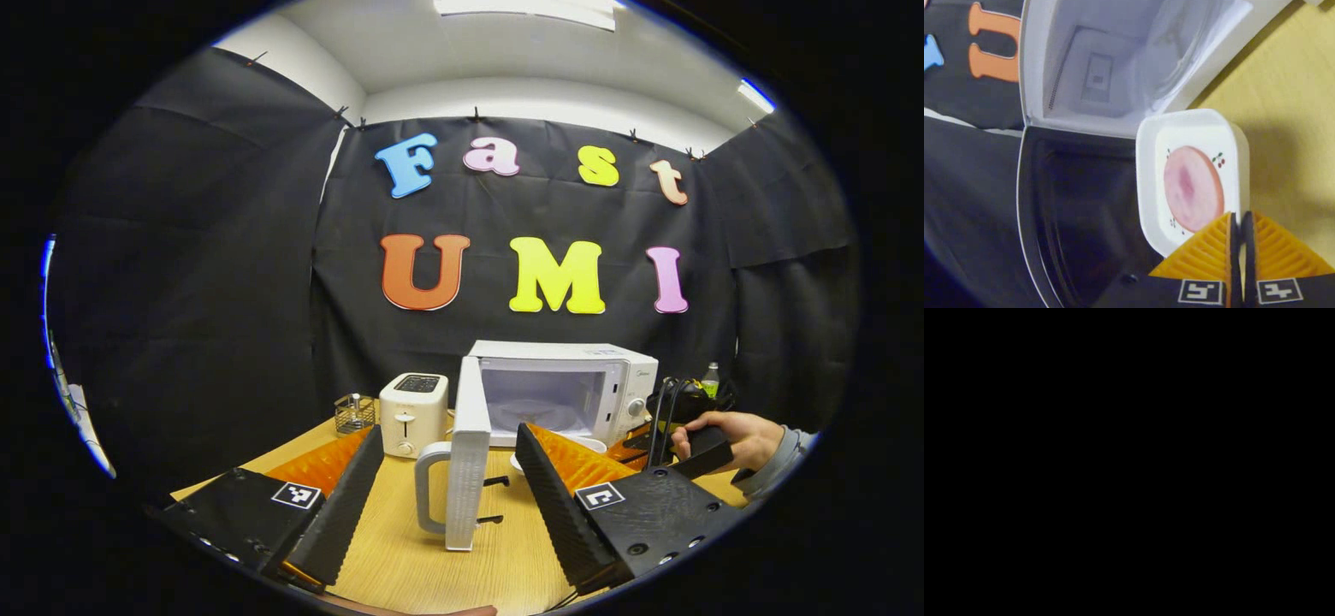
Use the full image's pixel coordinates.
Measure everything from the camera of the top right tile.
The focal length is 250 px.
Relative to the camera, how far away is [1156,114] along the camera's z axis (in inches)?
14.55

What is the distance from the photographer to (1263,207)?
0.214m

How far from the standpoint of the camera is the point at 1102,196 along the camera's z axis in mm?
341

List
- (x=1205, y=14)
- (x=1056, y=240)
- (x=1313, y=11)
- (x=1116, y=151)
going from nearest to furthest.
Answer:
(x=1313, y=11)
(x=1205, y=14)
(x=1056, y=240)
(x=1116, y=151)

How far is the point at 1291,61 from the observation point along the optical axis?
17.3 centimetres

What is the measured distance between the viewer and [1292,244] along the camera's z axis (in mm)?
88

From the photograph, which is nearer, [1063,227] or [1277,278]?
[1277,278]

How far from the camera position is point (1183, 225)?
20.3 cm

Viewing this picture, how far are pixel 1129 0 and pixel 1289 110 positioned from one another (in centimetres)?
44.4

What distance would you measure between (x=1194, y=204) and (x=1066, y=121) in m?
0.227

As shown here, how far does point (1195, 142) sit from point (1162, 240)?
0.402ft

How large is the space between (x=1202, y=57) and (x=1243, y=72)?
0.053 metres

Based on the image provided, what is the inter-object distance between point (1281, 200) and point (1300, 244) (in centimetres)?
12.2

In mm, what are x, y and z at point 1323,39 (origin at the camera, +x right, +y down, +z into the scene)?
(157, -112, 133)

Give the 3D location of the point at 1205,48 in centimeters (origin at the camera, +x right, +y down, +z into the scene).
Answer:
(8.1, -14.0, 24.6)

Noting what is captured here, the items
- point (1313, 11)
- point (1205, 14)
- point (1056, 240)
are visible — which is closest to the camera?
point (1313, 11)

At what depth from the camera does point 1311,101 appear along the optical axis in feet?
0.508

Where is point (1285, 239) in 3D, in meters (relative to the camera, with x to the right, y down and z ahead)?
(0.069, 0.051, 0.093)

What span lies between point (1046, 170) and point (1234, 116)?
26.3 cm

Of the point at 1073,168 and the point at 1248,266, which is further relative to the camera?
the point at 1073,168

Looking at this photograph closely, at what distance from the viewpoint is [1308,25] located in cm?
14.7

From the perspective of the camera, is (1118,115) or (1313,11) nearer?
(1313,11)

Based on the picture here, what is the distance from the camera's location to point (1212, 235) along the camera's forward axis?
0.380ft
